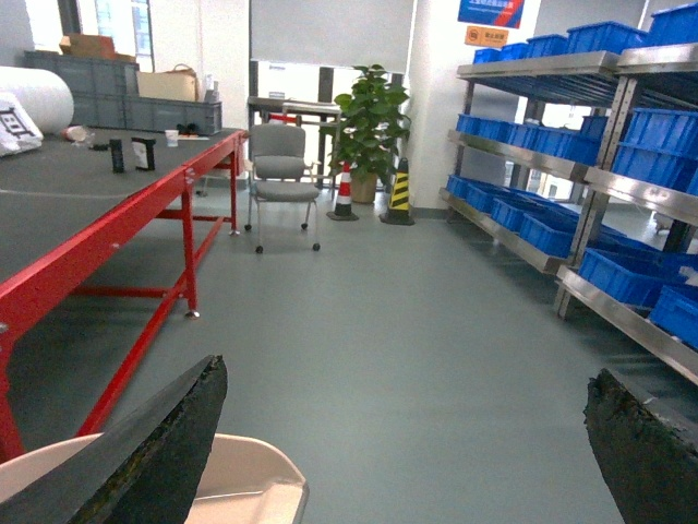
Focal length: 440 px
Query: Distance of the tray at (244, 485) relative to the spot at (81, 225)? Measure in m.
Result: 1.15 meters.
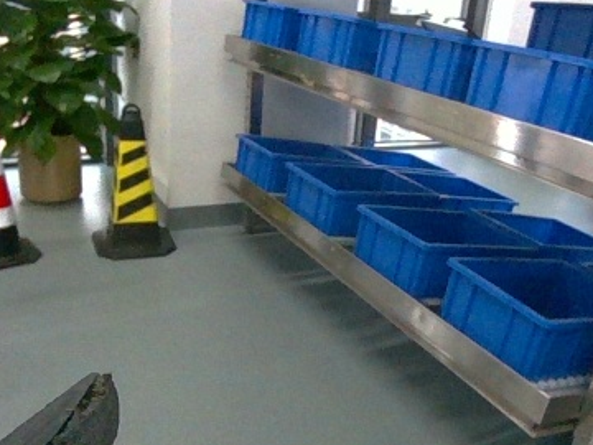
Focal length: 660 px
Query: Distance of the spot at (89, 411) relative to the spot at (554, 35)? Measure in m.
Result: 2.18 meters.
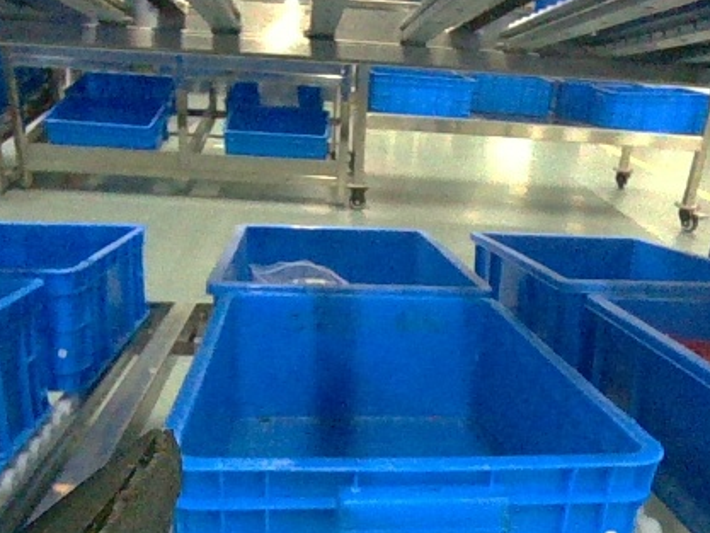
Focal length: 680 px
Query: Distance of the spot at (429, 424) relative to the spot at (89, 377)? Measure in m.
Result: 0.46 meters.
